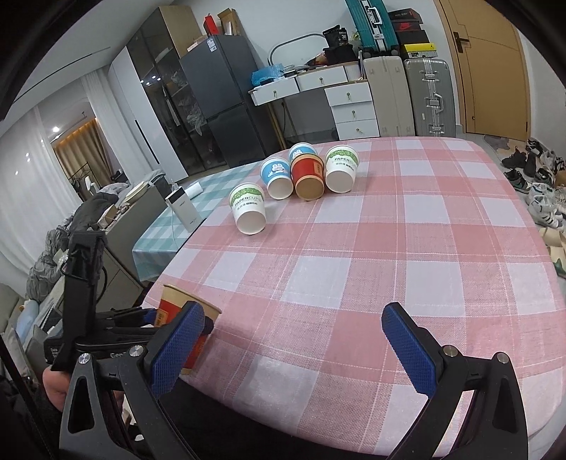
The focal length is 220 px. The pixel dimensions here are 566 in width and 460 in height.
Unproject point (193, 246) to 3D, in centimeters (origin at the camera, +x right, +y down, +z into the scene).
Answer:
(-21.1, 0.4, 43.2)

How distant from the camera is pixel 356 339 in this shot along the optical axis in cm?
19.7

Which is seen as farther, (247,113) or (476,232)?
(247,113)

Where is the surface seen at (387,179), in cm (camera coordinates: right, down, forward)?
(18.3, -12.3, 37.6)

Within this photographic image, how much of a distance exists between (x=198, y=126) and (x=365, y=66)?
1.81 m

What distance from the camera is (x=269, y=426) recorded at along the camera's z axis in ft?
0.51

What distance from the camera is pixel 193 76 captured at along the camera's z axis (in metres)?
1.47

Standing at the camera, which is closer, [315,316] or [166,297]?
[166,297]

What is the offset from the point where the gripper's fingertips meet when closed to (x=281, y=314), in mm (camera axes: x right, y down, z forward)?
(-14, 47, 120)

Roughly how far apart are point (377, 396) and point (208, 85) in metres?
2.29

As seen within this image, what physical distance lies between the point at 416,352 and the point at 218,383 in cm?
22.2

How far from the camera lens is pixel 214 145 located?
2.14 metres

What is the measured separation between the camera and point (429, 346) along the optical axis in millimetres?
68

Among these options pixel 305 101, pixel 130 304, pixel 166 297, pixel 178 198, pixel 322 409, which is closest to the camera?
pixel 322 409

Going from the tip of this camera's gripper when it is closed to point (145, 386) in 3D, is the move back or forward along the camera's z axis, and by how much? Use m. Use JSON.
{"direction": "back", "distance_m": 0.082}

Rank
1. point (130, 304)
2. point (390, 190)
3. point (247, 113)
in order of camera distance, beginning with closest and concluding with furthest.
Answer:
point (390, 190)
point (130, 304)
point (247, 113)

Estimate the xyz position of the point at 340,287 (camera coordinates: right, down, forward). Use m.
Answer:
(0.058, 0.051, 0.249)

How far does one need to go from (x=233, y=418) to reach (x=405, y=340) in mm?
206

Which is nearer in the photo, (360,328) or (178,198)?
(360,328)

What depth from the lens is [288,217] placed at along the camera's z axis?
15.36 inches

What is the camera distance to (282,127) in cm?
205.1

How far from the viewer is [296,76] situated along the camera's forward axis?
132.6 cm

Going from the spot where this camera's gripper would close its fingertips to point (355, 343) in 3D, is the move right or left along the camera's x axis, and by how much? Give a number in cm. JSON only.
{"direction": "right", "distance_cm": 6.3}

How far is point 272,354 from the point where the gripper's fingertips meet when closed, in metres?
0.12

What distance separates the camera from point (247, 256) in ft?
1.14

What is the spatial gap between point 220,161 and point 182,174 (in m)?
0.69

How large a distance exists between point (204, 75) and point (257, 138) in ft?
2.84
